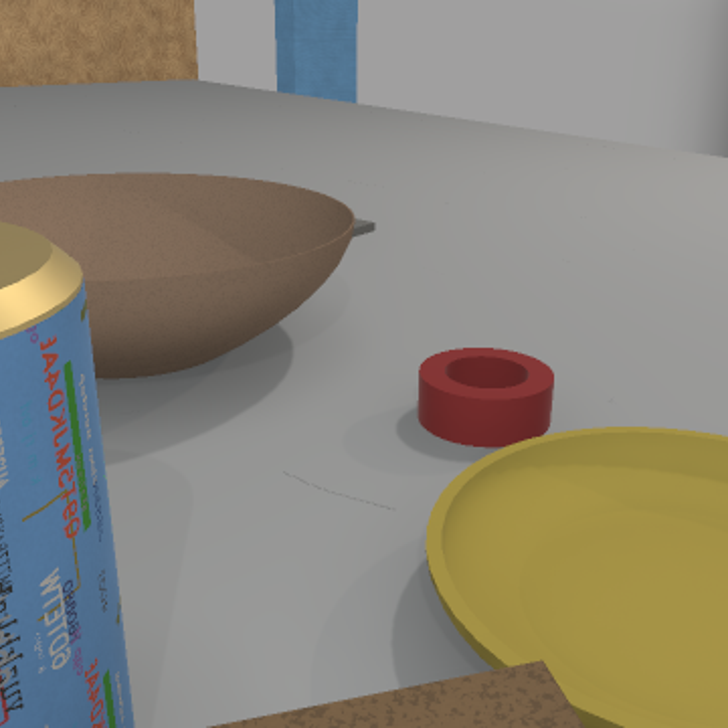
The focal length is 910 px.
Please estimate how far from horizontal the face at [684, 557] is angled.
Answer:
0°.
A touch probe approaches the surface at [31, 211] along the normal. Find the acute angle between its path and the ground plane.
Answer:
30°.
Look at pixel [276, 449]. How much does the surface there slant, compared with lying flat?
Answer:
0°.
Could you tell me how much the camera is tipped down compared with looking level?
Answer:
22°.
